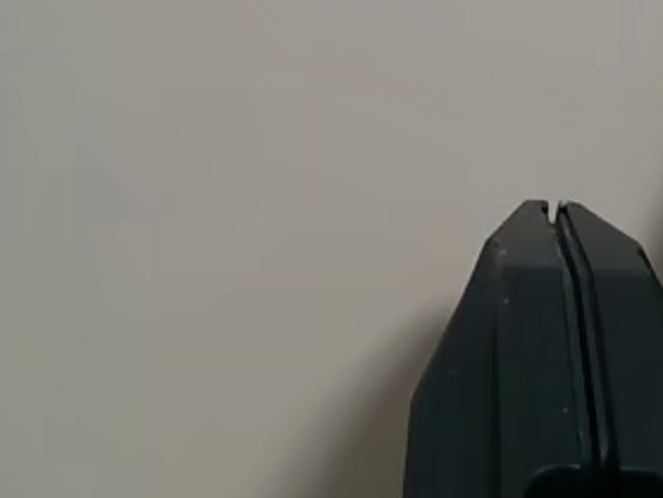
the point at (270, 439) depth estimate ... 13.2 centimeters.
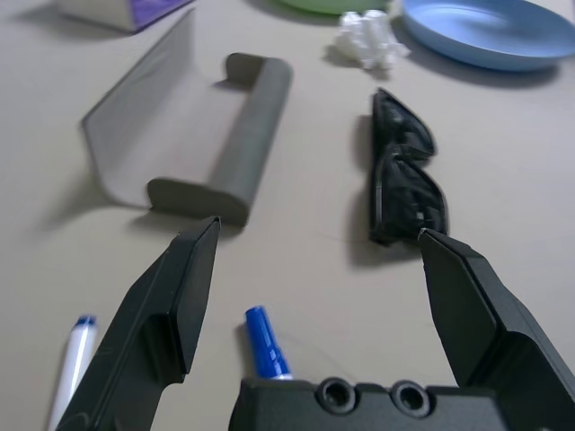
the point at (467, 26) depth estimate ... 43.2 centimeters.
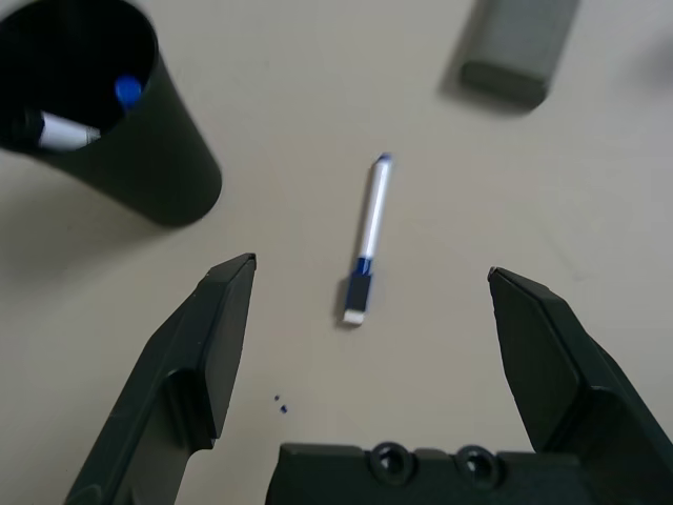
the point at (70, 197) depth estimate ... 30.0 centimeters.
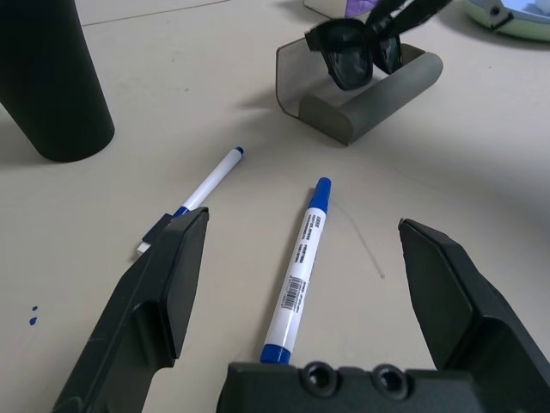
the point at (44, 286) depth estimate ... 21.1 centimeters.
